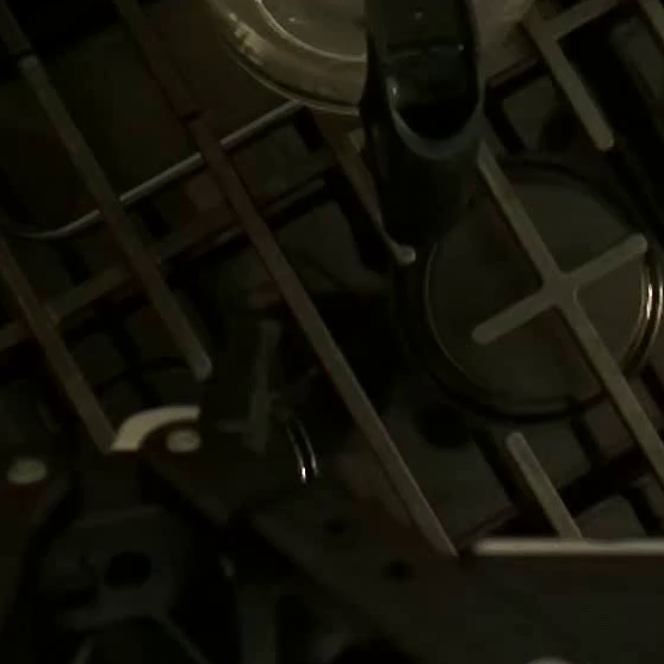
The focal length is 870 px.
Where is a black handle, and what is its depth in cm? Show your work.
Position in the image: (420, 109)
Edge pixels: (368, 67), (479, 71)
Span in the image = √((479 − 368)² + (71 − 67)²) = 111 px
Actual span ≈ 3.4 cm
Distance = focal length × actual span ÷ span in the image = 870 × 3.4 ÷ 111 = 26.6 cm
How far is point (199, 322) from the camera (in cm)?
39.4
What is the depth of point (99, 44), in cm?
40.6
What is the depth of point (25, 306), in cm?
37.9
